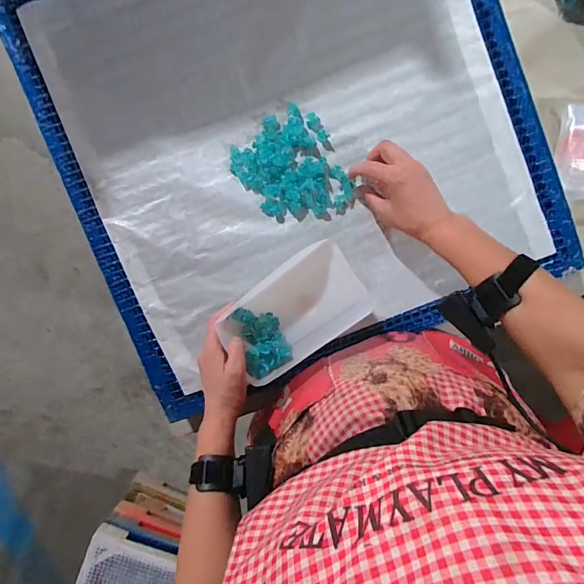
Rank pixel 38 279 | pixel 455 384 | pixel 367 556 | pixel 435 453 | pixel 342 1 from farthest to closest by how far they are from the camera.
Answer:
pixel 38 279 > pixel 342 1 > pixel 455 384 > pixel 435 453 > pixel 367 556

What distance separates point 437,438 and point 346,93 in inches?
16.86

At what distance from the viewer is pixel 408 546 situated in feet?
0.678

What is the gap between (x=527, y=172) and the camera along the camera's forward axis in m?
0.500

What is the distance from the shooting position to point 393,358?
0.426 meters

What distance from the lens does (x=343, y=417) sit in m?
0.370

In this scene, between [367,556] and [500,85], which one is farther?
[500,85]

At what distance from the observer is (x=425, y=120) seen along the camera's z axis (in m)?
0.502

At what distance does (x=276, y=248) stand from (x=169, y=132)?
210mm

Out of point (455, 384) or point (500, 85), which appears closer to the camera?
point (455, 384)

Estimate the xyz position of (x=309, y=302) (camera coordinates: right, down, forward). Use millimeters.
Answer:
(22, 13, 479)

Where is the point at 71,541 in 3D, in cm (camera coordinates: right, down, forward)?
(-70.9, 80.5, 122.9)

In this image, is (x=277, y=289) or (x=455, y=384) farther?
(x=277, y=289)

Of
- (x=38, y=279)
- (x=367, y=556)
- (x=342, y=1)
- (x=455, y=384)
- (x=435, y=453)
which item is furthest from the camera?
(x=38, y=279)

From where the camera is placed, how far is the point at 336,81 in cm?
49.8

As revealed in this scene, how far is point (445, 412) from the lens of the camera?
0.353 m

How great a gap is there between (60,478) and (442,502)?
1.396 metres

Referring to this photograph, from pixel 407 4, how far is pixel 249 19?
0.202 meters

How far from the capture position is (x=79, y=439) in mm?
1183

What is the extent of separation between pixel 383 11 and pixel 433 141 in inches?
6.86

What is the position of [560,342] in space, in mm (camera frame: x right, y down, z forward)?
(233, 44, 331)

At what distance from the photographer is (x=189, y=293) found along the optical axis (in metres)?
0.517

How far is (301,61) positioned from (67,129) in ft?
1.044
